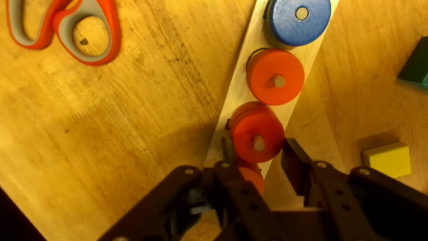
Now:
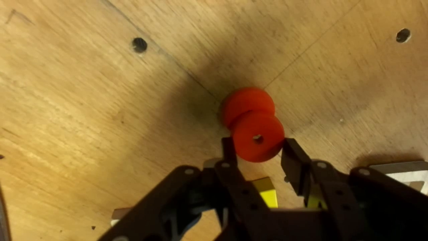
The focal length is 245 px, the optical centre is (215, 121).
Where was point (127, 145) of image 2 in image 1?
out of view
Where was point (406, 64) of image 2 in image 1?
out of view
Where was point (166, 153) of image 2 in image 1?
out of view
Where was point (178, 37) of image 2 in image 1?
out of view
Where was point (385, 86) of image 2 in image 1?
out of view
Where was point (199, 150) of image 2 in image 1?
out of view
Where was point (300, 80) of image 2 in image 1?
out of view
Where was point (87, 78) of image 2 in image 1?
out of view
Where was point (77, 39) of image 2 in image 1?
out of view
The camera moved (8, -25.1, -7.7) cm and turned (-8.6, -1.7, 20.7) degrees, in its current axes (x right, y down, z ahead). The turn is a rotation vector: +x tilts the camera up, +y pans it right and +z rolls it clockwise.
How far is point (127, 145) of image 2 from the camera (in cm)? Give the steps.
In image 1: out of view, so can't triangulate
Depth ≈ 18.5 cm
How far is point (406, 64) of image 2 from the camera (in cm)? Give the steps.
In image 1: out of view, so can't triangulate
Depth ≈ 17.2 cm
